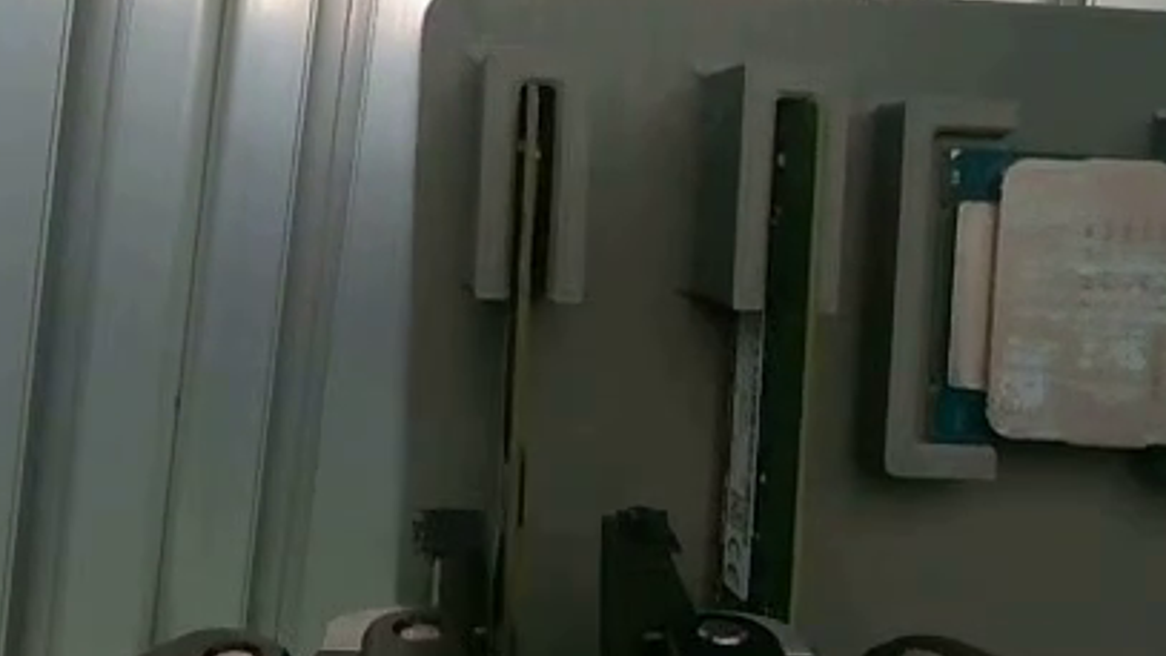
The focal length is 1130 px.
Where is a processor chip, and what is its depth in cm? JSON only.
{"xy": [1113, 299], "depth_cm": 16.9}
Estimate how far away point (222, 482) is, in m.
0.187
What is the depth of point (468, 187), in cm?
17.9
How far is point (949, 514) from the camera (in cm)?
18.2
